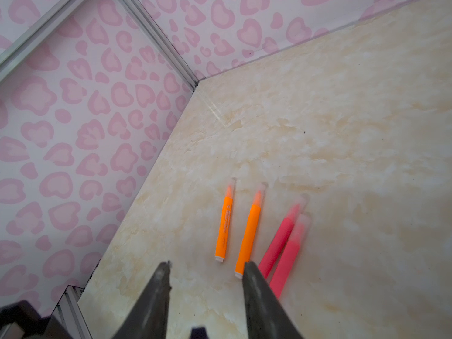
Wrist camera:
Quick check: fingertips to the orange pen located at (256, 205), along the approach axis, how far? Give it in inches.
7.5 in
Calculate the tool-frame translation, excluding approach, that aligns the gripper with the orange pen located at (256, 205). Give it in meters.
0.083 m to the right and 0.118 m down
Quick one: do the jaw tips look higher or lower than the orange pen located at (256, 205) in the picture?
lower
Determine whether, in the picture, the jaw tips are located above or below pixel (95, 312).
above
